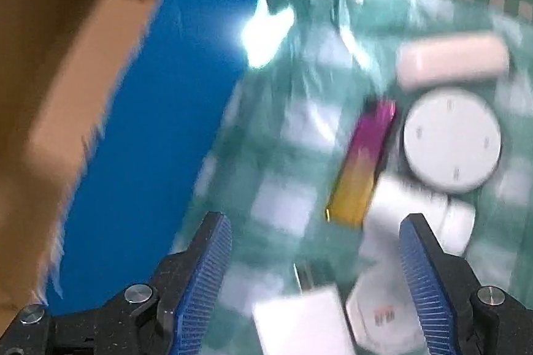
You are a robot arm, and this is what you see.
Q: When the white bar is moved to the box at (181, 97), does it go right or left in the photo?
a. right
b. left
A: b
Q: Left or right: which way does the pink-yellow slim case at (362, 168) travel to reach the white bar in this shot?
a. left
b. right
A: b
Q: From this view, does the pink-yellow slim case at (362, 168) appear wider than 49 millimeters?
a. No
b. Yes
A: a
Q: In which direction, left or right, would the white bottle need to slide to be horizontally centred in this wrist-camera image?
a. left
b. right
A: a
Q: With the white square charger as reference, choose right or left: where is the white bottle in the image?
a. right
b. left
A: a
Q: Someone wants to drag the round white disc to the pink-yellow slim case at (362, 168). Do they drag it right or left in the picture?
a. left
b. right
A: a
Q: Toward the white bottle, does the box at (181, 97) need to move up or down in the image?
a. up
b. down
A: b
